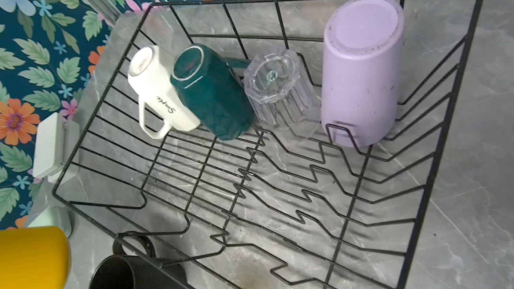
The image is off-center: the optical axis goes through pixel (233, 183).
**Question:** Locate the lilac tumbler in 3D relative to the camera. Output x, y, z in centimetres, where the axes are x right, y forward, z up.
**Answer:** (8.7, 19.3, 11.0)

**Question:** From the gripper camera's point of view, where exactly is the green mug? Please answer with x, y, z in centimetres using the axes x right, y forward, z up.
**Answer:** (-5.2, 28.8, 10.4)

